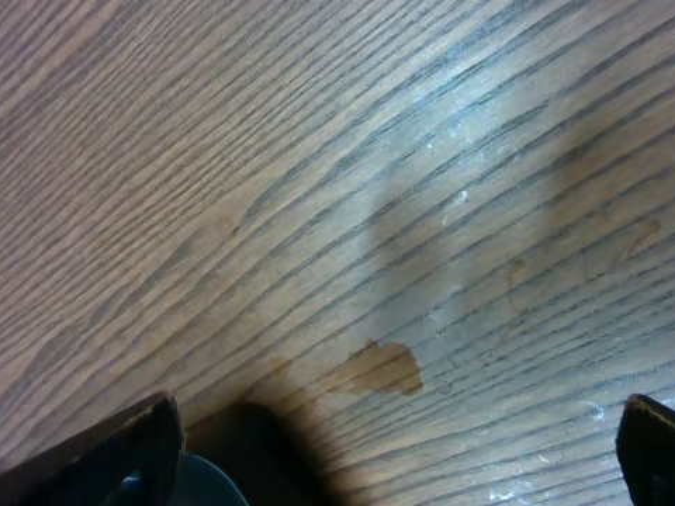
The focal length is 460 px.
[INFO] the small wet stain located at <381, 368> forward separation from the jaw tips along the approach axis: 3.1 inches
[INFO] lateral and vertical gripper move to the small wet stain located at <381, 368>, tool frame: left: 0.3 inches, down: 2.0 inches
